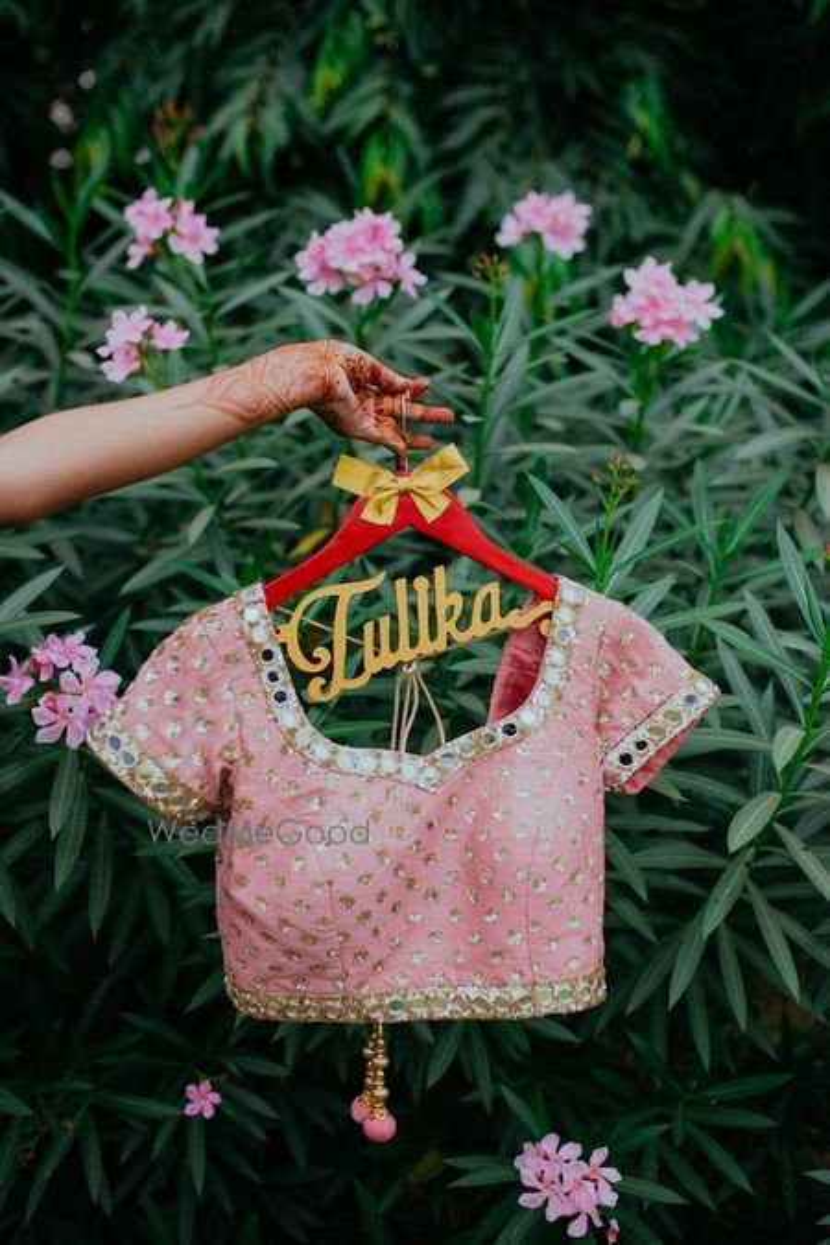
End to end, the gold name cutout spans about 1 ft.
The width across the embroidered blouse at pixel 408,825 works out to 2 ft.
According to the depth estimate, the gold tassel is 7 ft from the camera.
